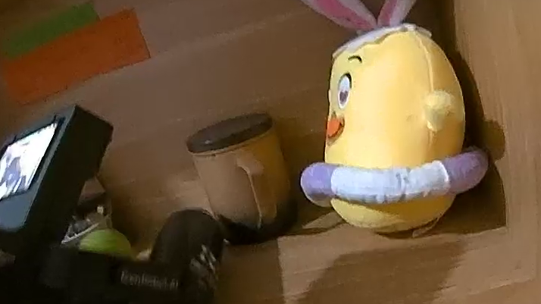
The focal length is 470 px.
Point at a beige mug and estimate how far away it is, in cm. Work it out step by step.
Location: (238, 156)
Opposite edges: (207, 194), (285, 165)
Apparent size = √((285 - 207)² + (194 - 165)²) = 83 px
Actual size ≈ 8.4 cm
Depth = focal length × actual size / apparent size = 470 × 8.4 / 83 = 47.6 cm
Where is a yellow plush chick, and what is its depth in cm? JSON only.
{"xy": [394, 87], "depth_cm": 34.3}
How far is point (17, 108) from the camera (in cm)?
55.6
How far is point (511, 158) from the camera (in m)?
0.312
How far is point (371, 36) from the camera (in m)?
0.371
